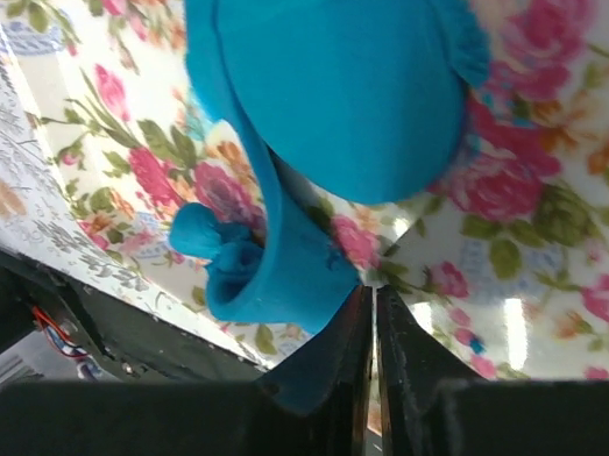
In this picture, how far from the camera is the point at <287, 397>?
0.072 m

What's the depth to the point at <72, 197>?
0.229 m

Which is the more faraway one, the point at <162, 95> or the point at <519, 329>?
the point at <162, 95>

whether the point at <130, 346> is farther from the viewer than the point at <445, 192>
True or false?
true

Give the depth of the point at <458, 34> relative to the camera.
0.088 m

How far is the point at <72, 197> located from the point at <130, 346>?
0.173 m

